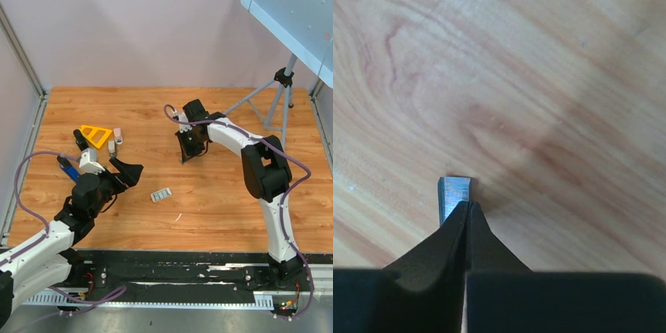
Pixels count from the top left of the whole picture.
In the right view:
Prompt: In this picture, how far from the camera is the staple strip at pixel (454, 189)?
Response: 5.8 inches

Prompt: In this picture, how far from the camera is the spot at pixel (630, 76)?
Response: 4.5 inches

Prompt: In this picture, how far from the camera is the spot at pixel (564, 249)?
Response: 5.9 inches

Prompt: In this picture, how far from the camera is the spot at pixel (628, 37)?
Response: 4.3 inches

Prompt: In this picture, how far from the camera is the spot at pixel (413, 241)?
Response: 6.7 inches

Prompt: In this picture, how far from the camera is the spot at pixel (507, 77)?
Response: 4.9 inches

